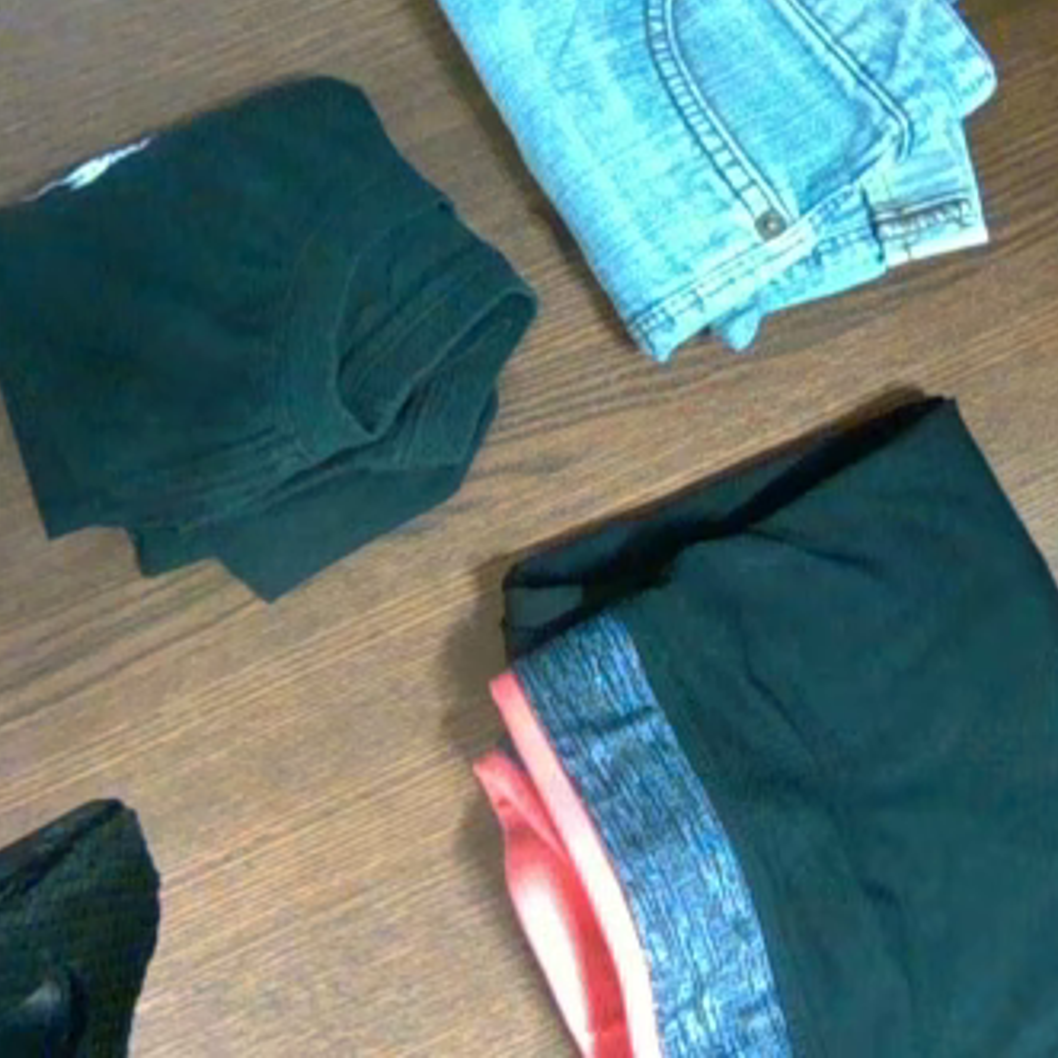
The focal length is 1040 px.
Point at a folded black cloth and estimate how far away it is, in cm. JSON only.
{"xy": [238, 324], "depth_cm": 33.6}
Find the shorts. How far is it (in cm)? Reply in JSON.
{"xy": [874, 743], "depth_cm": 33.2}
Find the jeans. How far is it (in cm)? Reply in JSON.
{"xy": [717, 100], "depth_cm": 34.8}
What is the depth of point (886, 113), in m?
0.344
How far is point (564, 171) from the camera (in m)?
0.349
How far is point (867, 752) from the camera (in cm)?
33.1
